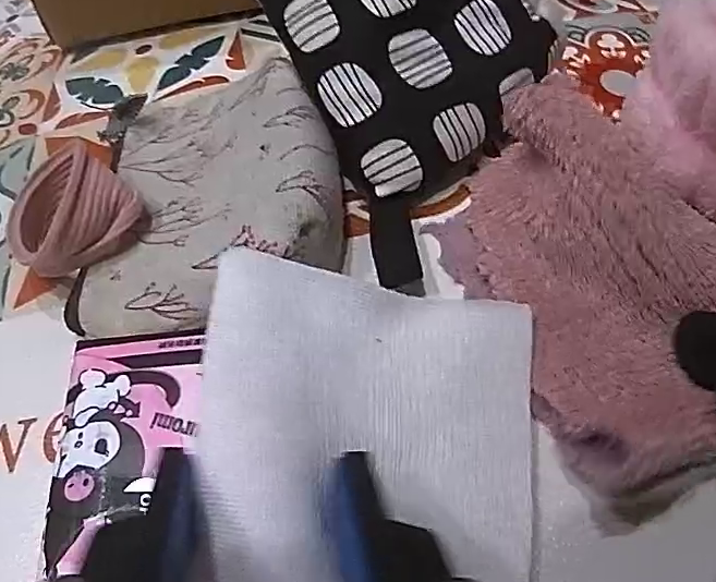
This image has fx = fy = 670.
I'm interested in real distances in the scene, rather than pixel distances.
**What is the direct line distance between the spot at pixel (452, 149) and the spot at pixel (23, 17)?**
287 mm

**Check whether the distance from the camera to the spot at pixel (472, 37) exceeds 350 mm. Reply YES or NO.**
NO

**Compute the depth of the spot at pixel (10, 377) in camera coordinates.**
172 mm

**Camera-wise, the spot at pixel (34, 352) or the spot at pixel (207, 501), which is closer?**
the spot at pixel (207, 501)

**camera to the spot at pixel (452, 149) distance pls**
188 mm

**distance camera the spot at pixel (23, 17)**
332 mm

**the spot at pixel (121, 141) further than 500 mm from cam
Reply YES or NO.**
NO

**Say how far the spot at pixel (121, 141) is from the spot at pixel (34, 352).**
85 mm

